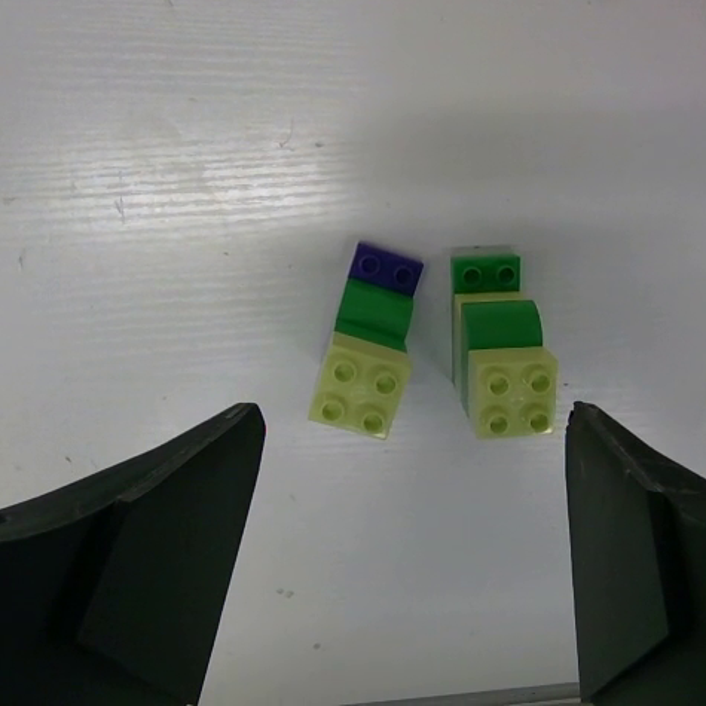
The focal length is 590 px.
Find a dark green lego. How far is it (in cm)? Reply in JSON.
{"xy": [497, 271], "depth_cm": 26.6}
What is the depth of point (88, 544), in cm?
7.4
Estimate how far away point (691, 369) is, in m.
0.303
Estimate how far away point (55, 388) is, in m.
0.276
